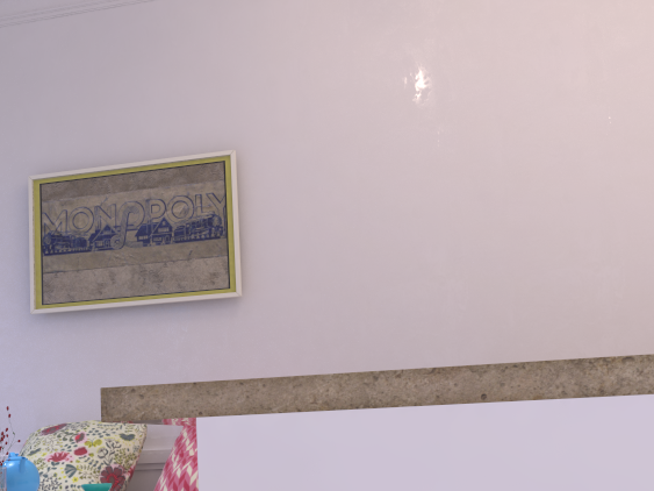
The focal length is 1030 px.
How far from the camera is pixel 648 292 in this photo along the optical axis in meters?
4.03

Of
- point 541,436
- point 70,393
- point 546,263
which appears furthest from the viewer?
point 70,393

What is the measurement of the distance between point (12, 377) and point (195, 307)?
915 millimetres

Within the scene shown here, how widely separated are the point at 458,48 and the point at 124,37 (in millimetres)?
1484

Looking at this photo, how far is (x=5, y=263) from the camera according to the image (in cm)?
459

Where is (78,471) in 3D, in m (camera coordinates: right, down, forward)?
(-0.96, 0.88, 3.89)

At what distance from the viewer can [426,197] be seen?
427 cm

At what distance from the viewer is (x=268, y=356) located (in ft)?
14.0

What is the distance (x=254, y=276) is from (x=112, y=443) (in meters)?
0.92

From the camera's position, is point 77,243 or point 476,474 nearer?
point 476,474

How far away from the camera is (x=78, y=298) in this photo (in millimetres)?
4418

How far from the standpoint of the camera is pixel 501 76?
4299 millimetres

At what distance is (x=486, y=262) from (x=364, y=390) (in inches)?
117

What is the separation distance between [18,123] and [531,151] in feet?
7.51

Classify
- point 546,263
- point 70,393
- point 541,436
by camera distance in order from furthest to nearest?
1. point 70,393
2. point 546,263
3. point 541,436

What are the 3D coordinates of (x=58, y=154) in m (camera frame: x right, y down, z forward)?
(-1.22, -0.42, 4.63)

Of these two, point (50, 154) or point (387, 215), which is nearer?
point (387, 215)

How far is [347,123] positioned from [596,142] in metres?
0.99

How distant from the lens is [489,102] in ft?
14.1

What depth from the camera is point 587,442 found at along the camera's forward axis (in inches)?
47.2

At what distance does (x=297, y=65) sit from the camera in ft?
14.7

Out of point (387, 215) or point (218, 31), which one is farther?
point (218, 31)

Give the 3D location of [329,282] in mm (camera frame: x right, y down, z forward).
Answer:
(8, 152, 4282)
